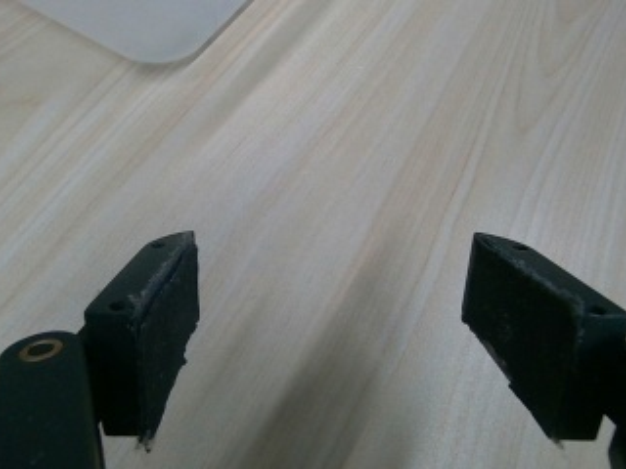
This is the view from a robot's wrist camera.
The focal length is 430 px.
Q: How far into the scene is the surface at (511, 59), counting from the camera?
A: Approximately 199 mm.
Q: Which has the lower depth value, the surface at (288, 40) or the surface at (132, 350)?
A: The surface at (132, 350), by the look of it.
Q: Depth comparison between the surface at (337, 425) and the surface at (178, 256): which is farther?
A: The surface at (337, 425) is farther.
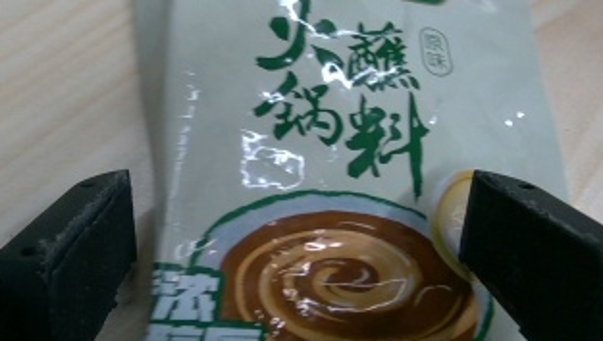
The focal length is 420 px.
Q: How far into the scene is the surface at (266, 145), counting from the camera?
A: Approximately 103 mm.
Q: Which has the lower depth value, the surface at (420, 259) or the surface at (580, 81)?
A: The surface at (420, 259), by the look of it.
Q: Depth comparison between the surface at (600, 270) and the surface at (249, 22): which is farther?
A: The surface at (249, 22) is farther.
